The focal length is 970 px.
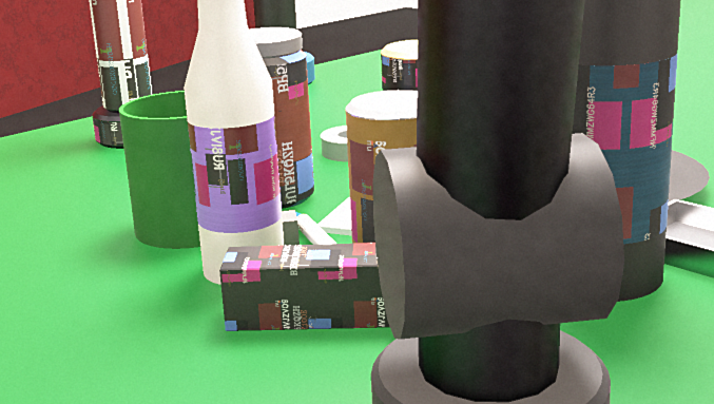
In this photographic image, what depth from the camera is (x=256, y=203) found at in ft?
2.175

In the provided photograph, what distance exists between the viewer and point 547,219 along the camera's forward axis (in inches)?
16.74

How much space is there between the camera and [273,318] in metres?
0.610

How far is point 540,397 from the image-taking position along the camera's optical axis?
462mm

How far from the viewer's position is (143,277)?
2.294 ft

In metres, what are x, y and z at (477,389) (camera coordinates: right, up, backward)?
(0.056, -0.088, -0.458)

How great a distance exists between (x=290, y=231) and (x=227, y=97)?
0.140 metres

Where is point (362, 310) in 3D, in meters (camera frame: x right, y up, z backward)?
(0.003, -0.068, -0.606)

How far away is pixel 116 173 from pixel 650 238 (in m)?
0.528

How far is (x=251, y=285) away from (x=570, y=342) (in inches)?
7.89

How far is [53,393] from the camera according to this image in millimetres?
551

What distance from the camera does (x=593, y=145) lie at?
0.449 meters

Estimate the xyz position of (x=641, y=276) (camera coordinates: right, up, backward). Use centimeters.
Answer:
(18.3, -4.8, -63.1)

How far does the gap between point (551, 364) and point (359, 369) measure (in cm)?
13.3

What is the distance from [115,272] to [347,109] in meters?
0.214

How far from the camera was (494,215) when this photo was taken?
423mm

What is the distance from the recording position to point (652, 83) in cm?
58.8
